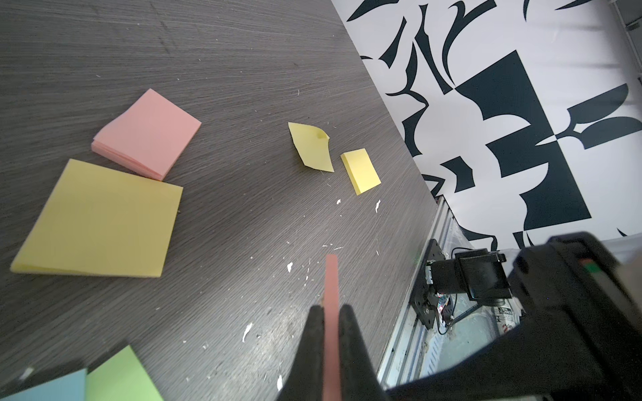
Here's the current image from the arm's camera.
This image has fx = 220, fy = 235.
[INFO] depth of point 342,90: 0.497m
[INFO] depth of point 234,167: 0.261m
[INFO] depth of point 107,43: 0.212m
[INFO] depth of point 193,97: 0.253m
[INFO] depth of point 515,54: 0.517m
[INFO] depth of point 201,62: 0.274m
